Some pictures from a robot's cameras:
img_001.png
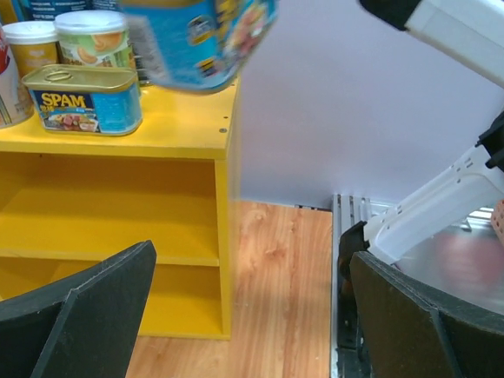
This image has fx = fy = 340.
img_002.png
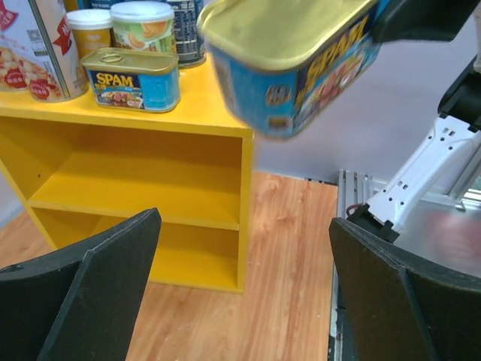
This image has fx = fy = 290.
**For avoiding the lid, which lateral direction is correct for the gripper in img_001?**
right

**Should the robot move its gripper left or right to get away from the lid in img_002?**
right

